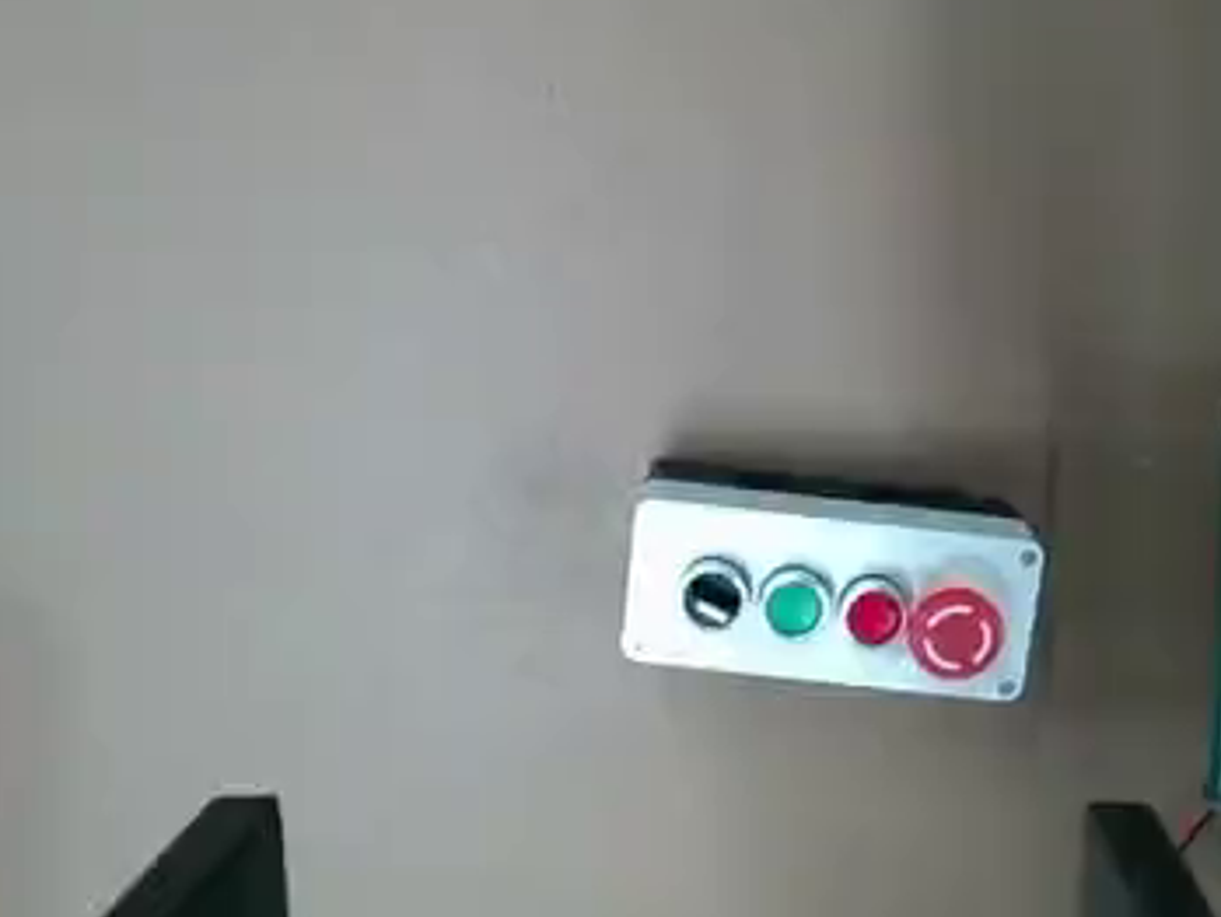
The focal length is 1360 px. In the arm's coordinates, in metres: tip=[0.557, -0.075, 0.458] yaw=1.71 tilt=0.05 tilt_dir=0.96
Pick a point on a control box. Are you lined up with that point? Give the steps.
Control box: pixel (771, 575)
Going straight down, the gripper lands at: (726, 332)
Gap right in the picture ≈ 0.017 m
Gap up in the picture ≈ -0.092 m
Picture right, in the arm's axes = (cos(yaw), sin(yaw)) = (cos(1.71), sin(1.71)) = (-0.139, 0.990)
Picture up, in the arm's axes = (-sin(yaw), cos(yaw)) = (-0.990, -0.139)
Move = gap right × picture right + gap up × picture up = 0.017 × (-0.139, 0.990) + (-0.092) × (-0.990, -0.139) = (0.089, 0.030) m
New position = tip + move = (0.557, -0.075) + (0.089, 0.030) = (0.646, -0.045) m
Distance to move = √(0.089² + 0.030²) = 0.094 m
Lined up (within 0.02 m)? 0.094 ≥ 0.02, so no
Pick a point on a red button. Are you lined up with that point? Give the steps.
Red button: pixel (956, 628)
Going straight down, the gripper lands at: (726, 332)
Gap right in the picture ≈ 0.092 m
Gap up in the picture ≈ -0.110 m
Picture right, in the arm's axes = (cos(yaw), sin(yaw)) = (cos(1.71), sin(1.71)) = (-0.139, 0.990)
Picture up, in the arm's axes = (-sin(yaw), cos(yaw)) = (-0.990, -0.139)
Move = gap right × picture right + gap up × picture up = 0.092 × (-0.139, 0.990) + (-0.110) × (-0.990, -0.139) = (0.096, 0.106) m
New position = tip + move = (0.557, -0.075) + (0.096, 0.106) = (0.653, 0.031) m
Distance to move = √(0.096² + 0.106²) = 0.143 m
Lined up (within 0.02 m)? 0.143 ≥ 0.02, so no
